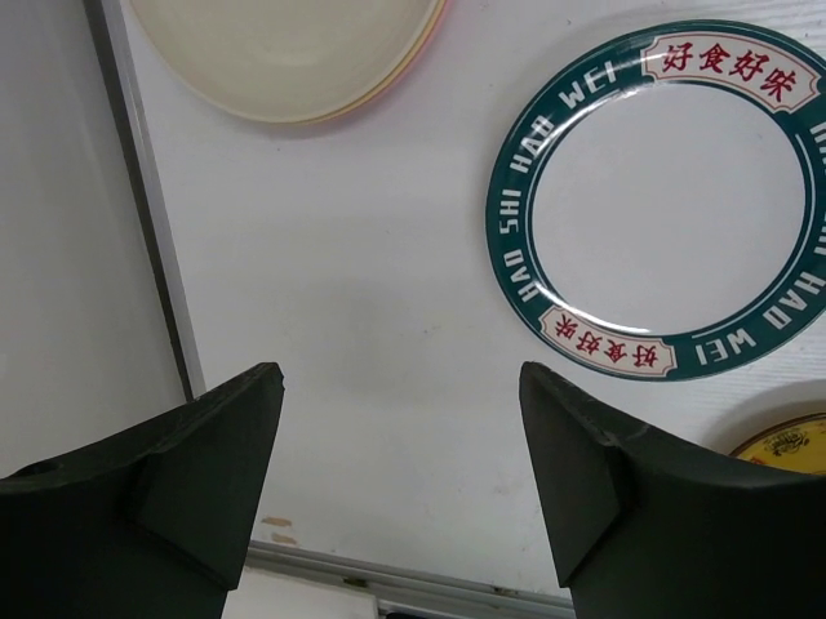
How far laterally do the gripper fingers have to travel to be aligned with the white plate near (274, 61) (centimetres)?
Answer:
7.7 centimeters left, roughly.
What distance separates the white plate near (274, 61) from the camera (centimetres)?
Answer:
It's roughly 29.4 centimeters from the lens.
how far left-right is the yellow plate near (793, 445) relative to the hand
(Unit: centimetres)
Answer:
Just about 22.1 centimeters right.
Determine if the end effector, advanced 9 centimeters along its pointing direction, would still be short of the yellow plate near (793, 445). Yes or no?
Answer:
No
